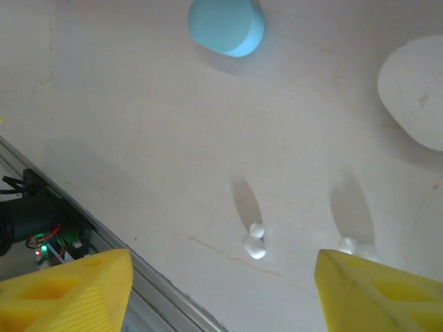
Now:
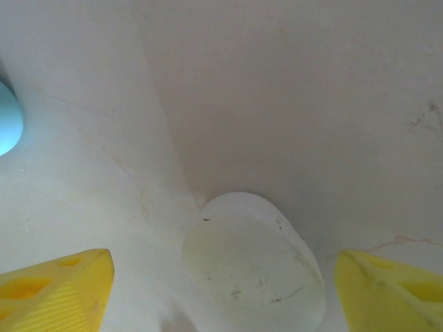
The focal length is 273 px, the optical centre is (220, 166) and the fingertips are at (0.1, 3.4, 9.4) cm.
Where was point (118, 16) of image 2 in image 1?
out of view
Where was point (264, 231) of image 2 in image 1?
out of view
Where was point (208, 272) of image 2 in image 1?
[400, 85]
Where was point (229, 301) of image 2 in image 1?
[416, 110]
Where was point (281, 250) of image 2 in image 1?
out of view
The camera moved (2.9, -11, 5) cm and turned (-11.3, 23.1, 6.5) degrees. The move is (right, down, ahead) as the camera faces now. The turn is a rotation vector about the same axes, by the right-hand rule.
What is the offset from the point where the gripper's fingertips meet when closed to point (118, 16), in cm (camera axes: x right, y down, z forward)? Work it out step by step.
In image 1: out of view, so can't triangulate
Depth by eye ≈ 9.8 cm
Right of the camera = (x - centre x) * depth / focal length = (118 - 220) * 9.8 / 273 = -3.7 cm
Down from the camera = (y - centre y) * depth / focal length = (16 - 166) * 9.8 / 273 = -5.4 cm
From the fingertips = (right, down, depth) - fingertips = (-3.7, -5.4, 9.8) - (0.1, 3.4, 9.4) = (-3.8, -8.8, 0.4) cm
Between the fingers? no
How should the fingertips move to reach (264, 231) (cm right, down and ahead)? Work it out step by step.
In image 1: out of view, so can't triangulate
Depth by eye ≈ 8.8 cm
Right of the camera = (x - centre x) * depth / focal length = (264 - 220) * 8.8 / 273 = 1.4 cm
Down from the camera = (y - centre y) * depth / focal length = (231 - 166) * 8.8 / 273 = 2.1 cm
From the fingertips = (right, down, depth) - fingertips = (1.4, 2.1, 8.8) - (0.1, 3.4, 9.4) = (1.3, -1.3, -0.6) cm
Between the fingers? maybe
